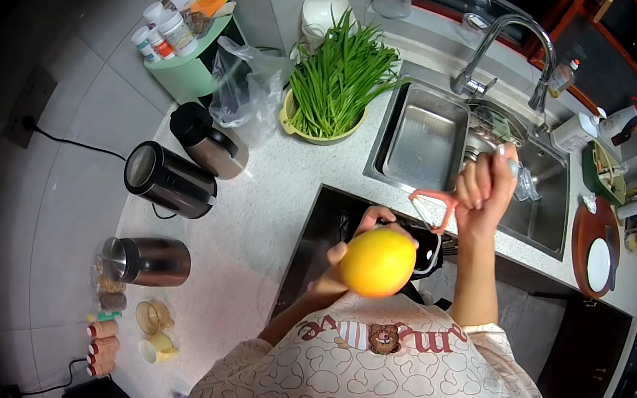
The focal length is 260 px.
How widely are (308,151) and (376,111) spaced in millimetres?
245

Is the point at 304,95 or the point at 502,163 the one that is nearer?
the point at 502,163

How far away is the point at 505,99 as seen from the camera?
0.703 metres

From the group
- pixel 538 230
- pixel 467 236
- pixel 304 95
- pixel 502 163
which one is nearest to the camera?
pixel 502 163

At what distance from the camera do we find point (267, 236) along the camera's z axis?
0.669 m

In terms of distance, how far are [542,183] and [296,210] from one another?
1019 mm

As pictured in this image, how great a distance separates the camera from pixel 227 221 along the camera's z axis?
27.09 inches

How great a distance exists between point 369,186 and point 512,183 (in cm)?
46.2

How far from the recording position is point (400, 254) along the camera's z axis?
263mm

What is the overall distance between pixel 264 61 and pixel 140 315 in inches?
30.91

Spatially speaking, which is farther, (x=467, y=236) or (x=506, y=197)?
(x=467, y=236)

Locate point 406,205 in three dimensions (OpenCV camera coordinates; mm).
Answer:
(235, 17, 664)

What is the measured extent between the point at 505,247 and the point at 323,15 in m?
0.928

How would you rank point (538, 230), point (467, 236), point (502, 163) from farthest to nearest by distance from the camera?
point (538, 230) > point (467, 236) > point (502, 163)

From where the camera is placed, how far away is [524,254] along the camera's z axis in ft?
1.934

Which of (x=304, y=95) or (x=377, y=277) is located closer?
(x=377, y=277)

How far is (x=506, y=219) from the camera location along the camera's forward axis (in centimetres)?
86.7

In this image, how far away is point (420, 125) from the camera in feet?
2.753

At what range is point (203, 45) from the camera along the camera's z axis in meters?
0.486

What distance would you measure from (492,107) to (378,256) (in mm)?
832

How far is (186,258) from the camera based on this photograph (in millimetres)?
657

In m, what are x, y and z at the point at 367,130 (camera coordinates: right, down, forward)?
(0.142, -0.202, 0.723)

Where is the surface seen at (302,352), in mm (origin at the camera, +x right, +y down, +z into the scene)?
(-18, 157, 229)
